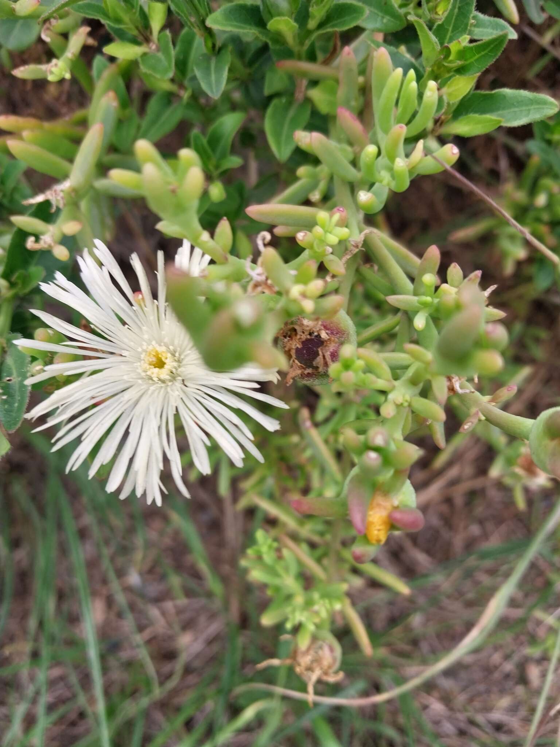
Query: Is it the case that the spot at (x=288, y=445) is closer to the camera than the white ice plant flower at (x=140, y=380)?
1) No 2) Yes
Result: 1)
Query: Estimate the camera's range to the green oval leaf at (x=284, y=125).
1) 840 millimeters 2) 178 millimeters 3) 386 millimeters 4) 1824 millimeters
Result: 2)
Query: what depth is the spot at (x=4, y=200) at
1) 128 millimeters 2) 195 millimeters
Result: 2)
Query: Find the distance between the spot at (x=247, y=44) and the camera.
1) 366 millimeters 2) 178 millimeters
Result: 2)
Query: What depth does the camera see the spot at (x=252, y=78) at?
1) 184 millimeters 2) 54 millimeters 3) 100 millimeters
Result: 1)
